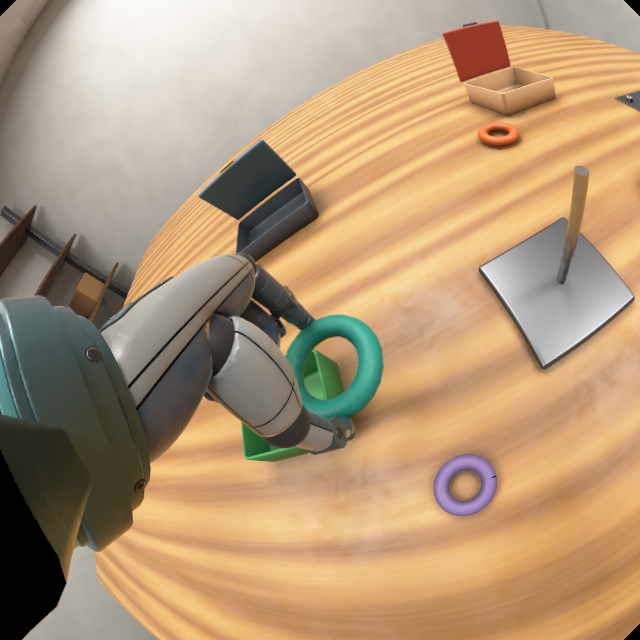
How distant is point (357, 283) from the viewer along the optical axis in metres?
0.290

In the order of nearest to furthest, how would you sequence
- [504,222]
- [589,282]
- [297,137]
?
[589,282], [504,222], [297,137]

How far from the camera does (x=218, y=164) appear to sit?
5.085ft

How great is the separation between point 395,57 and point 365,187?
110.0 cm

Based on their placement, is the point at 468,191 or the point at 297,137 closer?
the point at 468,191

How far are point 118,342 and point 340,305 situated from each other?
0.249m

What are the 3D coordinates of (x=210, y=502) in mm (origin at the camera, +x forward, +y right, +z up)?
(263, -139, -232)

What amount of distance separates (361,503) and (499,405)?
5.29 inches

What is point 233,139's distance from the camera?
1434 mm

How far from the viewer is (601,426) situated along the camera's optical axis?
3.99 inches

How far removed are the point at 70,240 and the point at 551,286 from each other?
263.4cm

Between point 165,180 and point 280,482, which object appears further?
point 165,180

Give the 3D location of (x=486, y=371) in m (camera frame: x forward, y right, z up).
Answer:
(0.177, 0.130, -0.040)

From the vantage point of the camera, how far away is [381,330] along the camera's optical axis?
0.248 m

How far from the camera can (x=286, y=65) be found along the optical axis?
109.4 centimetres

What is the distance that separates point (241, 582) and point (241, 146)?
2.019 m

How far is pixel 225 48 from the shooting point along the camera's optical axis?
0.914 metres

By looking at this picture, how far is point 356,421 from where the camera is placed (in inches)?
8.68

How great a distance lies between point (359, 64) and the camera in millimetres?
1136

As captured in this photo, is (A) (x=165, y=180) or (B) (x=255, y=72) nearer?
(B) (x=255, y=72)

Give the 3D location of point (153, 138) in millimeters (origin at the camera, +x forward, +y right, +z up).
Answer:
(1248, -1122, 1223)

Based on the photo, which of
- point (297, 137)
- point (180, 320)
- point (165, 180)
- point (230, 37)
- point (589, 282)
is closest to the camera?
point (180, 320)

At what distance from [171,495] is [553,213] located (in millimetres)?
622
